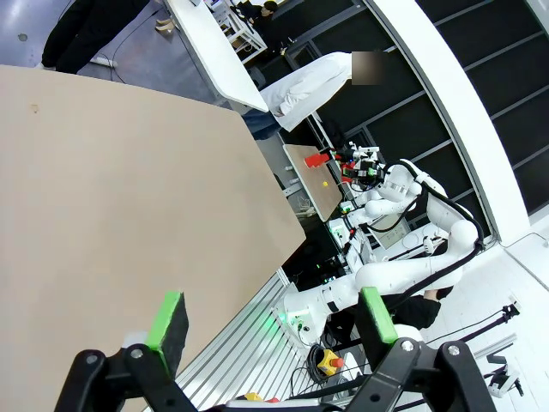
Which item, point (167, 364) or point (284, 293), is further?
point (284, 293)

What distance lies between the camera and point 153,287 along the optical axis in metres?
0.47

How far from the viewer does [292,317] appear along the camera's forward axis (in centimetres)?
104.8

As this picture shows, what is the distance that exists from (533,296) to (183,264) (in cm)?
354.9

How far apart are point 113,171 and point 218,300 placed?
0.32 metres

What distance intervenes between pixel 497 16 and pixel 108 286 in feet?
16.13

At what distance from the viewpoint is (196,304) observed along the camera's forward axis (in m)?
0.54

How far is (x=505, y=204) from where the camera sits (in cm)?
351.0

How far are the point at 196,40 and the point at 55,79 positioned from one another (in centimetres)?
99.5

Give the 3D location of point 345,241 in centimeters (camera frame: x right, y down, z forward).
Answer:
(55.9, 23.9, 237.7)

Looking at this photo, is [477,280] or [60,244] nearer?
[60,244]

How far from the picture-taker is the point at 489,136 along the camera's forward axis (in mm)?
3369

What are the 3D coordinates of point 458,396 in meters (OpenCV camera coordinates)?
(0.059, 0.059, 0.074)

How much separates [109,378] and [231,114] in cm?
114.3

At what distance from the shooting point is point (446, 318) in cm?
309.5

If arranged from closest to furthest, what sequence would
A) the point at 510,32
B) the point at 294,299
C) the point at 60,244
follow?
the point at 60,244 → the point at 294,299 → the point at 510,32

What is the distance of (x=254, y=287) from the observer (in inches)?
28.94

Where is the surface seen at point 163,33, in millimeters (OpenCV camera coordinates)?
(-1206, -1947, 2877)

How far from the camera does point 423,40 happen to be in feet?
10.81

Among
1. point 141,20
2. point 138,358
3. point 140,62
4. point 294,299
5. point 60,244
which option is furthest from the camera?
point 141,20

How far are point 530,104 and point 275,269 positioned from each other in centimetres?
443.1

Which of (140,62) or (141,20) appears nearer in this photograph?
(140,62)

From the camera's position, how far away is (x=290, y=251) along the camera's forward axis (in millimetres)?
1020
